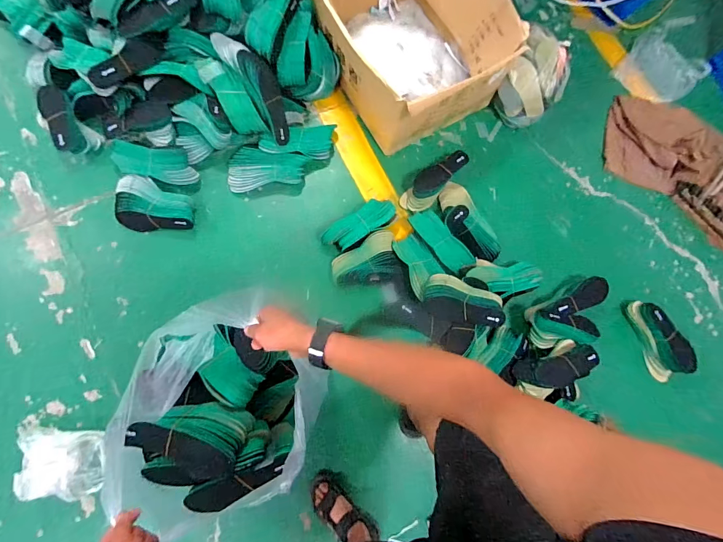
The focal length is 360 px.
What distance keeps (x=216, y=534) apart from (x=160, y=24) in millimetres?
1709

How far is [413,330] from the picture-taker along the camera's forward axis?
4.178ft

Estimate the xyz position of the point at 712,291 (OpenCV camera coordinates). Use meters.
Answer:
(1.417, 0.081, 1.422)

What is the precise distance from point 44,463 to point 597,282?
201.1 cm

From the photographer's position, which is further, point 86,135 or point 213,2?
point 86,135

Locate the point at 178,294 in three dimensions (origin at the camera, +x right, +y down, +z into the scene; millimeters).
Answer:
(-668, 82, 1321)

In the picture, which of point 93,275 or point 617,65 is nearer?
point 93,275

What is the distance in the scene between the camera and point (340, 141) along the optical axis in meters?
1.474

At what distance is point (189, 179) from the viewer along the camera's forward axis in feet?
4.427

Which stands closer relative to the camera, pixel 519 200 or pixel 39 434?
pixel 39 434

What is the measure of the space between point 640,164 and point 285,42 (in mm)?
1643

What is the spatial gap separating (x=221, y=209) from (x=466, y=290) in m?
0.959

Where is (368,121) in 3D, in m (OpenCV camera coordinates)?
(0.030, -0.618, 1.457)

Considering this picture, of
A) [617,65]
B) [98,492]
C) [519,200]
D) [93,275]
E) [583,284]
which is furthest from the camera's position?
[617,65]

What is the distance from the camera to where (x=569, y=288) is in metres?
1.475

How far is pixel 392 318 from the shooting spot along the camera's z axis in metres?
1.292

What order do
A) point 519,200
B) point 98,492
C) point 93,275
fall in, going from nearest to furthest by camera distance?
point 98,492
point 93,275
point 519,200

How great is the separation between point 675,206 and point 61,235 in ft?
8.172

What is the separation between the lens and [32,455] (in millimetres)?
1154

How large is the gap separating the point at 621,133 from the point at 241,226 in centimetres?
178.3

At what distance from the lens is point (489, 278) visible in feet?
4.312

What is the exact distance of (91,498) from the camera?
3.754 feet

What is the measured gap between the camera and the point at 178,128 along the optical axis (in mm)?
1360
